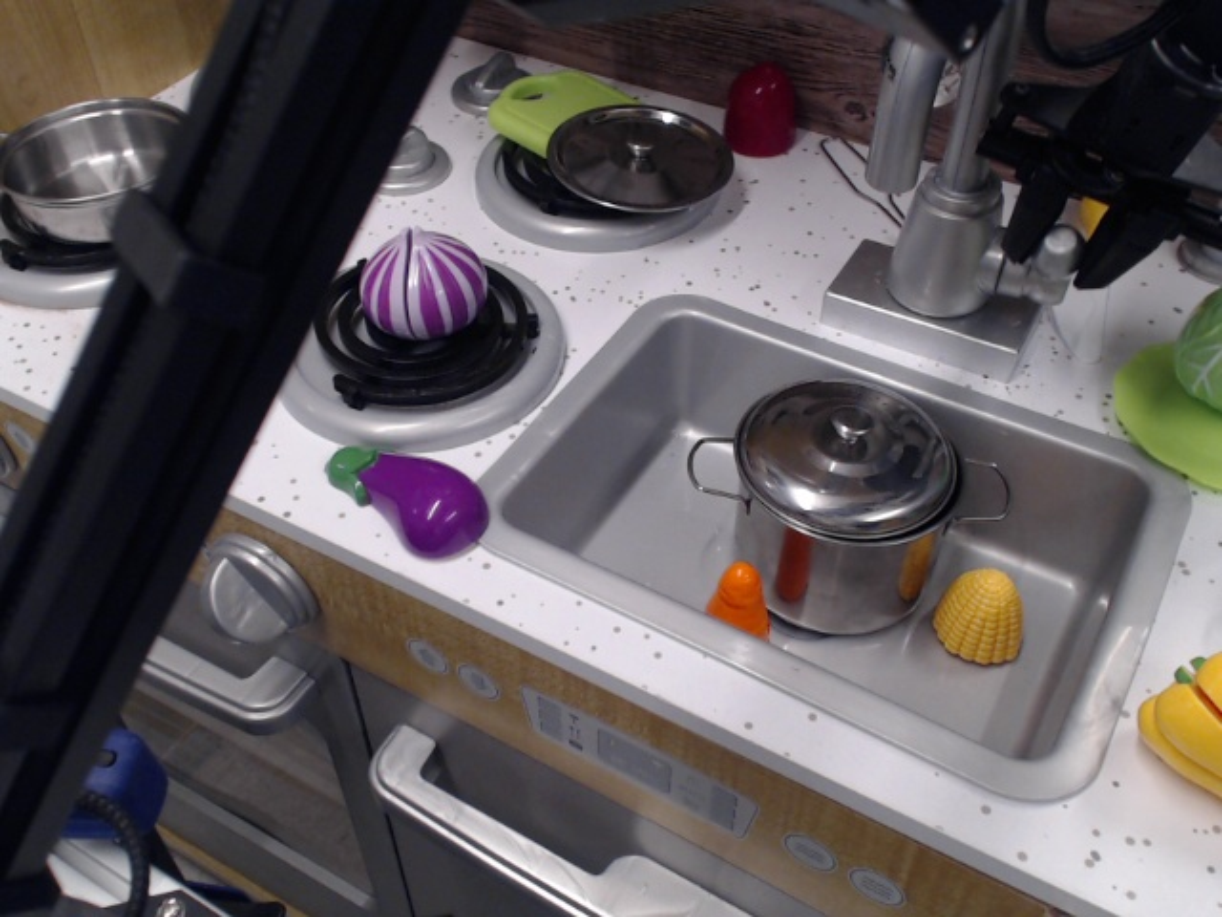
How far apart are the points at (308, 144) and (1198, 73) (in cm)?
33.0
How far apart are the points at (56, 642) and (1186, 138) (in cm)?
38.9
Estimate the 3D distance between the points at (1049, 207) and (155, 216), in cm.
36.7
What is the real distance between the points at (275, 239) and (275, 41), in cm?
2.5
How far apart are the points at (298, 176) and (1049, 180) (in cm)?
35.2
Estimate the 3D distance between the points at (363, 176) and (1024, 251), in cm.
36.6
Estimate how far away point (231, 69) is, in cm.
15.3
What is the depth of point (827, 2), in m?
0.177
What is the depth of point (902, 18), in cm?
15.8
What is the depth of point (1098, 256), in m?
0.460
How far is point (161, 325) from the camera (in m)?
0.156
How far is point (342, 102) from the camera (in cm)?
15.0
